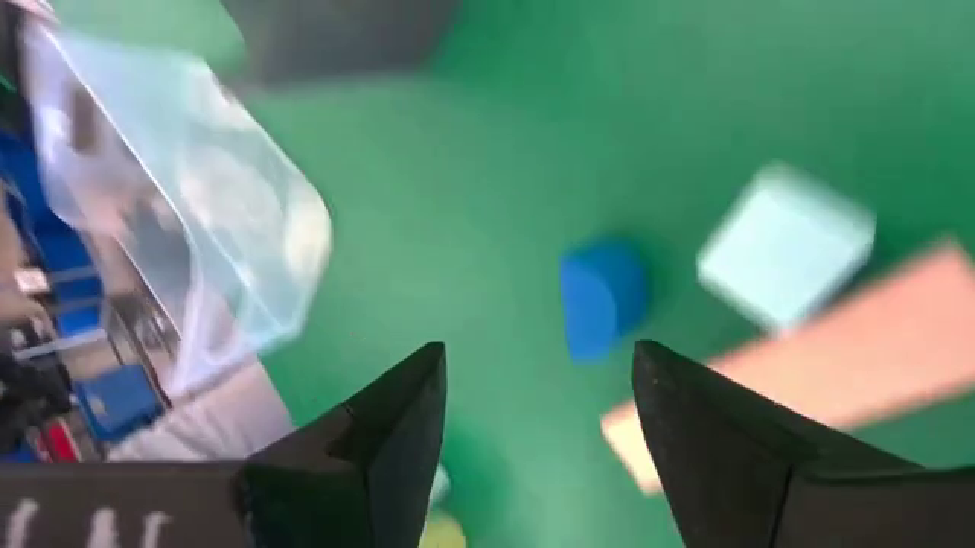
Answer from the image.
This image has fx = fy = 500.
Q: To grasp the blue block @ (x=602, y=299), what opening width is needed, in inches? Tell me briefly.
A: The blue block @ (x=602, y=299) has a width of 1.3 inches.
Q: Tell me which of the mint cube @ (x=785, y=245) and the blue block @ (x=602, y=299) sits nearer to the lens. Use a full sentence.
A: Of the blue block @ (x=602, y=299) and the mint cube @ (x=785, y=245), the one nearer the lens is the mint cube.
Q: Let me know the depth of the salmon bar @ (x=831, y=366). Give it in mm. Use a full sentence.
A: In camera coordinates, the salmon bar @ (x=831, y=366) has a depth of 131 millimeters.
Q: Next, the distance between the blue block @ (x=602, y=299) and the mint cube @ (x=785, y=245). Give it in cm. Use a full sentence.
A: The straight-line distance between the blue block @ (x=602, y=299) and the mint cube @ (x=785, y=245) is 5.8 centimeters.
